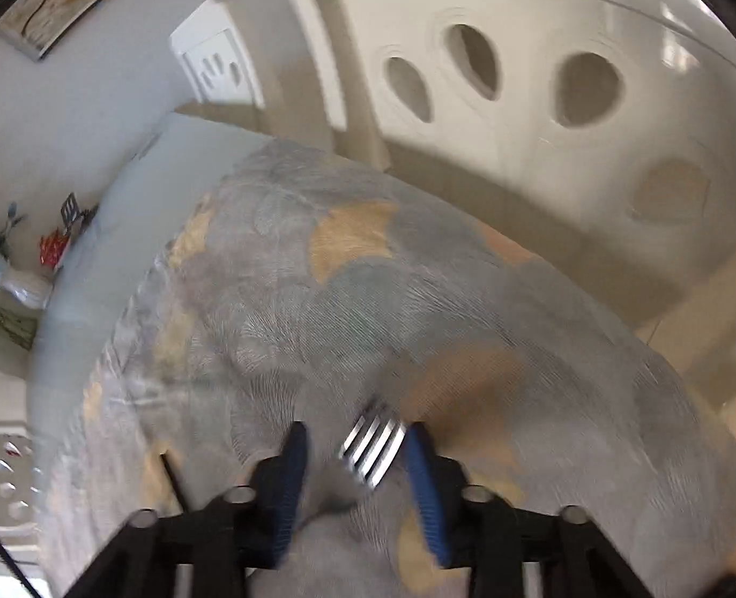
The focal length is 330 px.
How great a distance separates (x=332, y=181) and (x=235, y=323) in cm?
11.7

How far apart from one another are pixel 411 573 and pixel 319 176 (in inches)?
9.72

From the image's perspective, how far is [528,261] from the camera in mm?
146

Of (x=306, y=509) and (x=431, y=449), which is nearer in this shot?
(x=431, y=449)

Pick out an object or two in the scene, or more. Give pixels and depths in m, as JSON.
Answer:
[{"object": "fan-patterned grey tablecloth", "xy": [296, 301], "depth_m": 0.185}]

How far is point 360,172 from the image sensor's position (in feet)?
0.727

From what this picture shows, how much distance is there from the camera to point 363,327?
0.162m

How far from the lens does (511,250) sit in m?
0.152

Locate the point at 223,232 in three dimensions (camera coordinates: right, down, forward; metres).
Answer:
(-0.114, -0.056, 0.245)

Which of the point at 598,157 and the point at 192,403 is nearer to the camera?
the point at 598,157

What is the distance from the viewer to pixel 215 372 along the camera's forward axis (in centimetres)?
18.9

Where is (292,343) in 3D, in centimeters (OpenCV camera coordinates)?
(-4.0, 2.3, 17.4)

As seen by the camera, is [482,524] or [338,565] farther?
[338,565]

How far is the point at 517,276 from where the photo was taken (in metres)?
0.145

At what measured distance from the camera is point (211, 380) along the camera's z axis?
0.188 metres

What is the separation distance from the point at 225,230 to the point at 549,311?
0.231 meters

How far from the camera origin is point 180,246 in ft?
0.873

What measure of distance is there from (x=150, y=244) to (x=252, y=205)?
0.179 m
